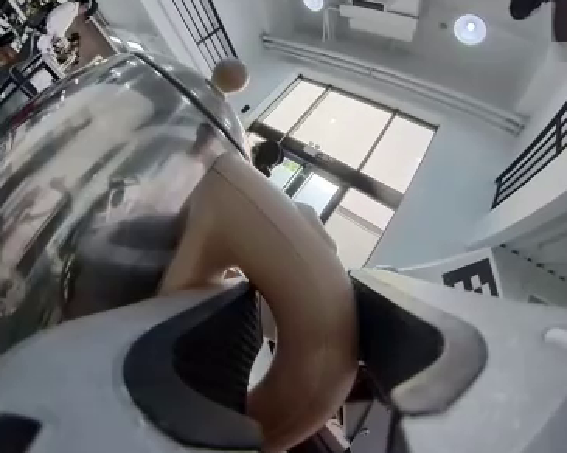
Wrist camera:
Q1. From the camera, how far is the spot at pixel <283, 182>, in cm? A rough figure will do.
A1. 406 centimetres

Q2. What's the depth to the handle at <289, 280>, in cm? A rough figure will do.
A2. 10 centimetres

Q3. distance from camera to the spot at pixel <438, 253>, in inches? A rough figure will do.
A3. 113 inches

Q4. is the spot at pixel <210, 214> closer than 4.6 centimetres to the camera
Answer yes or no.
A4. no

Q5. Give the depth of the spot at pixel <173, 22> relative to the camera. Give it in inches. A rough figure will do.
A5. 104 inches

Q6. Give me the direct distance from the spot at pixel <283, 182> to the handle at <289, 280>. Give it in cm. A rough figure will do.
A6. 404 centimetres

